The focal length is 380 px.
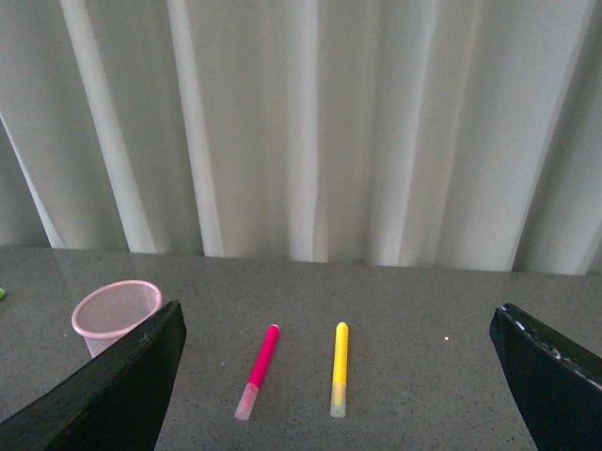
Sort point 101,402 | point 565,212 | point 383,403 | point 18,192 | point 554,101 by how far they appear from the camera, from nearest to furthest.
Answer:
1. point 101,402
2. point 383,403
3. point 554,101
4. point 565,212
5. point 18,192

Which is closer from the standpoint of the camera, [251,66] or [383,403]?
[383,403]

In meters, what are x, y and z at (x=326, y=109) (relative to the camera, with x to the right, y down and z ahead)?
(0.036, -0.171, 0.529)

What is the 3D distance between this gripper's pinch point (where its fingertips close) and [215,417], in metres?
0.35

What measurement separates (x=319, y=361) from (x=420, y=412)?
0.13 meters

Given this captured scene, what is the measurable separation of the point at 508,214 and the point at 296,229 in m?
0.34

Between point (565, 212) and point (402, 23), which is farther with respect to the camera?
point (565, 212)

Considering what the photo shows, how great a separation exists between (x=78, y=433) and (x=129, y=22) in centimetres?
59.0

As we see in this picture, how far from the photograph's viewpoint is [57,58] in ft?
1.86

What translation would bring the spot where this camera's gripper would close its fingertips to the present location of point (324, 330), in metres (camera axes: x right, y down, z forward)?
(0.024, 0.112, 0.403)

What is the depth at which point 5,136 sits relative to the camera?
2.059 ft

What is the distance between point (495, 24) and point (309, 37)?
0.24 meters

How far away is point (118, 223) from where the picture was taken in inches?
28.30

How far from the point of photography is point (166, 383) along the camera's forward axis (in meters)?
0.09

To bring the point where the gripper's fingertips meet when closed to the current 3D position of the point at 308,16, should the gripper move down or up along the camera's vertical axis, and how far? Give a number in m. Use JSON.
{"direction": "up", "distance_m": 0.291}

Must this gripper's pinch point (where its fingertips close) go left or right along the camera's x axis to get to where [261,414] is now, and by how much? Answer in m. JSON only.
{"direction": "left", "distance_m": 0.050}

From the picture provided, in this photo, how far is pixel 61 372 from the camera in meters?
0.45

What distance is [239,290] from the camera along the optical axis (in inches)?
23.05

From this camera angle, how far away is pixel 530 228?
2.019 feet

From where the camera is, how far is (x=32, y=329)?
51.7 cm

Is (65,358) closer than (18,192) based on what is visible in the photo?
Yes

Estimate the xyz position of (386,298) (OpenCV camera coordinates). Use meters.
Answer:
(0.127, 0.102, 0.562)

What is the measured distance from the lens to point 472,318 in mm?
520

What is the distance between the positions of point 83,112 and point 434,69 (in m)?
0.55

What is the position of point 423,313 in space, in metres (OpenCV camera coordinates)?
(0.174, 0.118, 0.531)

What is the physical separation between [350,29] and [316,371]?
0.45m

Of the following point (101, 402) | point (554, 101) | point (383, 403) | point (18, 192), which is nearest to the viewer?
point (101, 402)
